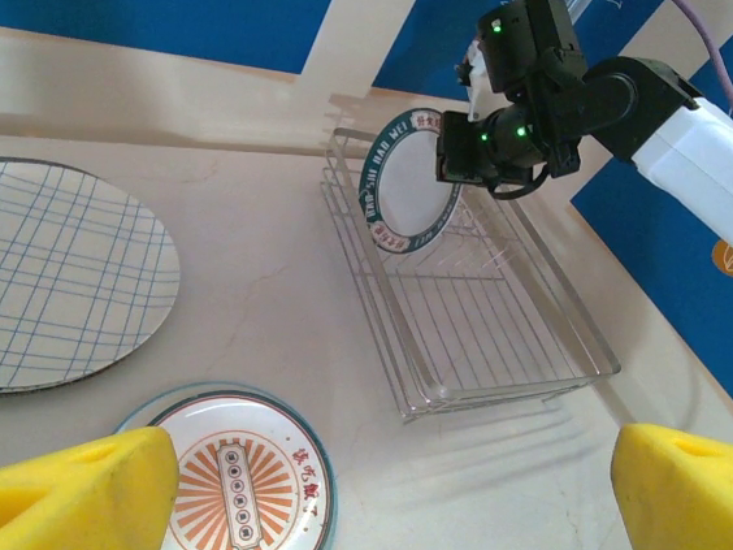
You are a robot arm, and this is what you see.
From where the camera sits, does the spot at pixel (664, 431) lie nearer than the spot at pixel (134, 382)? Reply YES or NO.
YES
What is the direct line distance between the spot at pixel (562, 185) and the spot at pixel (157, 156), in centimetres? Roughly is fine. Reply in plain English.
Roughly 64 centimetres.
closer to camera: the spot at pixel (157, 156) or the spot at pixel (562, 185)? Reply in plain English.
The spot at pixel (157, 156).
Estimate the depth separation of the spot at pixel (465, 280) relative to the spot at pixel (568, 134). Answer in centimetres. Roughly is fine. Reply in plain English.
Close to 42 centimetres.
